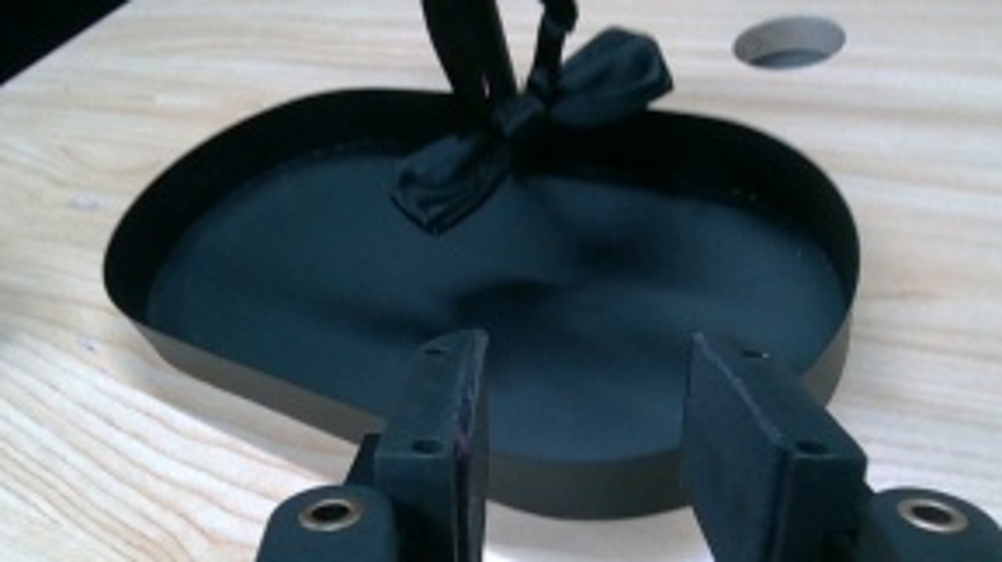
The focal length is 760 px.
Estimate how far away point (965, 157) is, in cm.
27.2
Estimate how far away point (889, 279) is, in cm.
24.2
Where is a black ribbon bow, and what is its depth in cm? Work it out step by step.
Pixel: (611, 81)
Edge pixels: (401, 205), (658, 47)
Apparent size = sqrt((658 - 401)^2 + (205 - 47)^2) = 302 px
Actual size: about 9.5 cm
Distance from the camera = focal length * actual size / apparent size = 760 * 9.5 / 302 = 23.9 cm
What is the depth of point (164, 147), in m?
0.43
